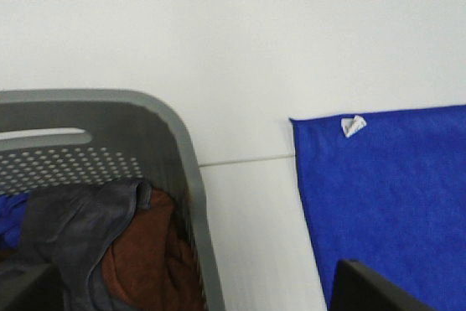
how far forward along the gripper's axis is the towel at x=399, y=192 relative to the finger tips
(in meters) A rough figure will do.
Roughly 0.30 m ahead of the tips.
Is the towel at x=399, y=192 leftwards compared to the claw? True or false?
false
